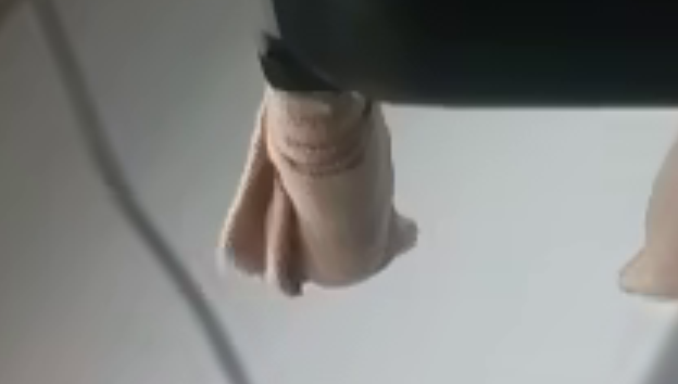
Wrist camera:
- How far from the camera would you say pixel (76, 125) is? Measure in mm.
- 1971 millimetres
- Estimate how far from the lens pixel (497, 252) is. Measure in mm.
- 1266 millimetres
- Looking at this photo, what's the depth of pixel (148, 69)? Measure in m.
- 1.951 metres
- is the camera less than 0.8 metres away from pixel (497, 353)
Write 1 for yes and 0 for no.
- 0
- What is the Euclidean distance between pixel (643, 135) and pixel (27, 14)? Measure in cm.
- 157.0 centimetres
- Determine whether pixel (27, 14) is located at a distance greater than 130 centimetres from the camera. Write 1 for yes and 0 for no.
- 1
